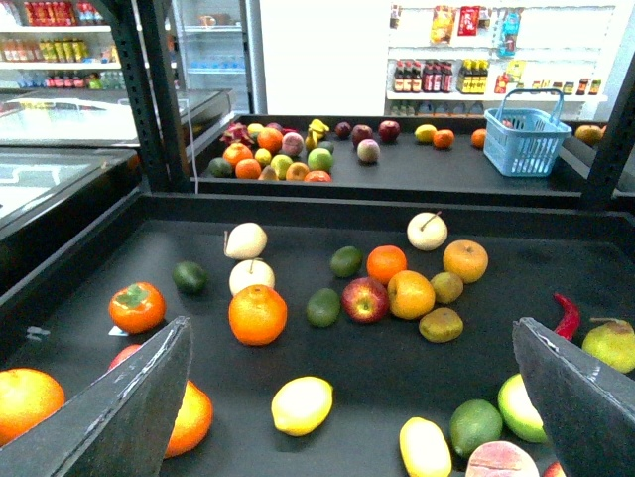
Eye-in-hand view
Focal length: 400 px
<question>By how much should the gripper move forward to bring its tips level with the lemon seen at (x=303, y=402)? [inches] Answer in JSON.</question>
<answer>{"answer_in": 10.0}</answer>
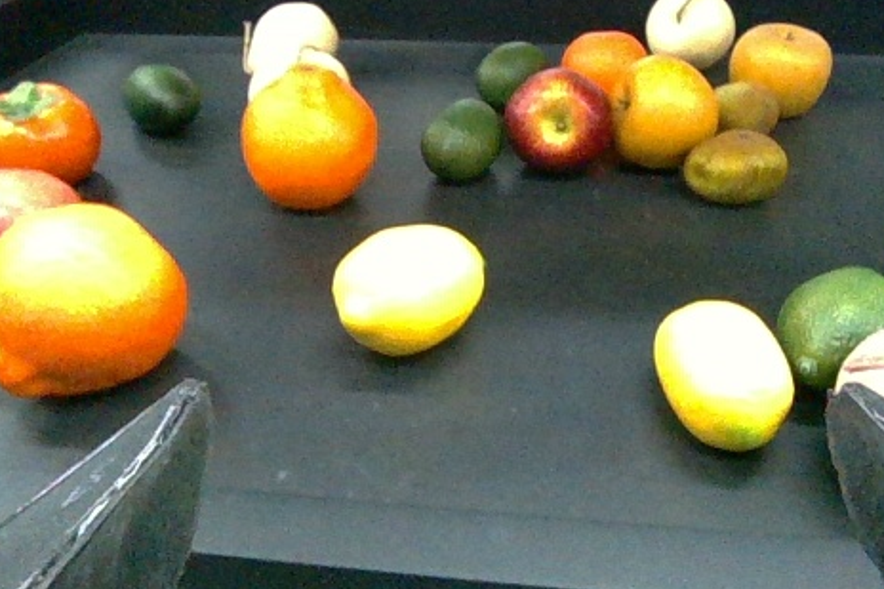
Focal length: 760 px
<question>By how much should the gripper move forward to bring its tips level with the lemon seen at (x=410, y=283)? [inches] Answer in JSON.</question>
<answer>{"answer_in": 10.3}</answer>
